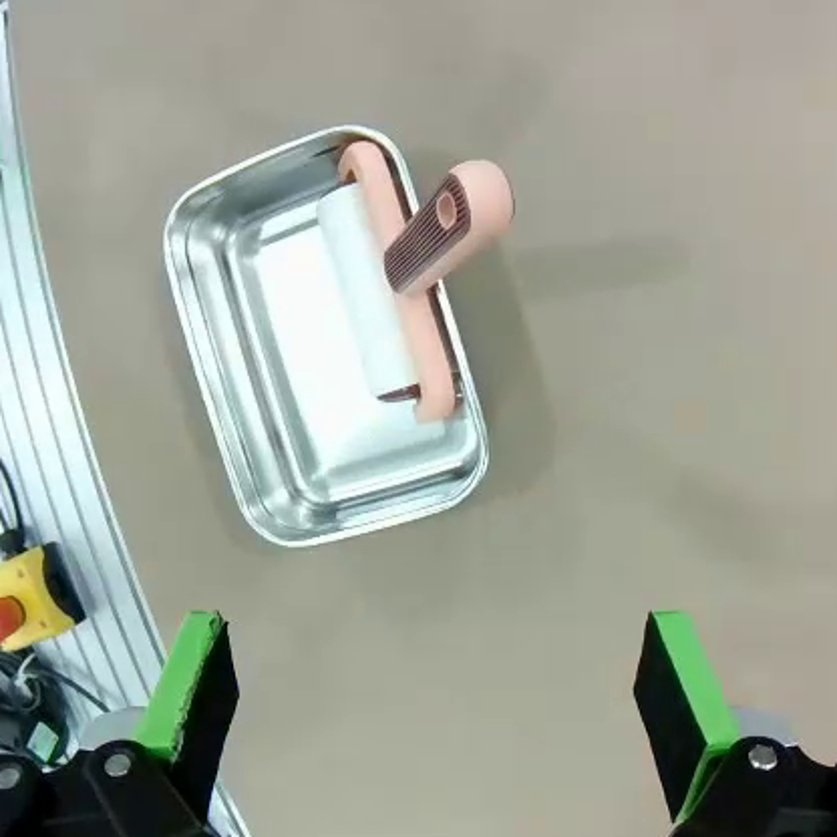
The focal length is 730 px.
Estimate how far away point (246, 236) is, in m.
0.379
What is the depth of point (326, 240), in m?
0.339
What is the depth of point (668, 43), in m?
0.335
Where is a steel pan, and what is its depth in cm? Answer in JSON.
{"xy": [274, 343], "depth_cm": 38.7}
